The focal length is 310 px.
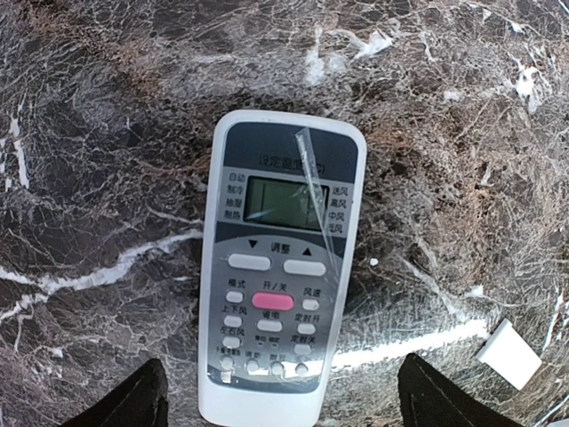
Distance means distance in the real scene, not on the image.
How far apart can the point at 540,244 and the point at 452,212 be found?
0.07 metres

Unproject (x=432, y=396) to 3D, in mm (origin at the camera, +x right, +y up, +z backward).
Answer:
(44, -51, -68)

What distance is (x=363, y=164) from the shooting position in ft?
0.33

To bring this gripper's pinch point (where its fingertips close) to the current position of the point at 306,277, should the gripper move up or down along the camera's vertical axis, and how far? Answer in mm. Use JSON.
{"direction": "up", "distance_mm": 32}

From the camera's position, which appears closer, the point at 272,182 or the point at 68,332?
the point at 272,182

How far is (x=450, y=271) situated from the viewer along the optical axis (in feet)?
0.40

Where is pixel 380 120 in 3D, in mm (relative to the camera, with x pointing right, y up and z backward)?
(42, 38, -115)

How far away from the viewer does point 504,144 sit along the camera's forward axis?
117mm

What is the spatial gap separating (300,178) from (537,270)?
0.14 m

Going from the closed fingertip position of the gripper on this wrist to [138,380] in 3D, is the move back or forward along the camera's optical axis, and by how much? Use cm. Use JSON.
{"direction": "back", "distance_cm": 1.8}

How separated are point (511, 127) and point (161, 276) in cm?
17.9

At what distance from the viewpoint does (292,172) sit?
0.330 ft

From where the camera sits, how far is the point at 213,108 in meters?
0.11

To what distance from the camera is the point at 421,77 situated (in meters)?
0.11

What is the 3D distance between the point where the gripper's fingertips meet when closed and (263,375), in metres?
0.02

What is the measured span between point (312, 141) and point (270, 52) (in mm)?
45

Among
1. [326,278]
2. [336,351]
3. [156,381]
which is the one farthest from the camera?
[336,351]

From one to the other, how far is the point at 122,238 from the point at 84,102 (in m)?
0.07

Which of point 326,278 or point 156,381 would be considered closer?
point 156,381

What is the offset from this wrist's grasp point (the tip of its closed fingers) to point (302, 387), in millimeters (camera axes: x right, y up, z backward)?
(8, -16, -18)

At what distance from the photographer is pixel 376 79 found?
0.11 meters

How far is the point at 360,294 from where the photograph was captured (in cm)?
12.3

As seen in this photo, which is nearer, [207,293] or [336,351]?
[207,293]

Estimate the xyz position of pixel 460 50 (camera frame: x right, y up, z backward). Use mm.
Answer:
(87, 78, -112)

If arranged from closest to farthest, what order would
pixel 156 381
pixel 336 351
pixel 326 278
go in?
1. pixel 156 381
2. pixel 326 278
3. pixel 336 351

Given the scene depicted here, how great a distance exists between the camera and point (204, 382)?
0.360ft

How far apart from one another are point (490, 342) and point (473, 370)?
0.062 feet
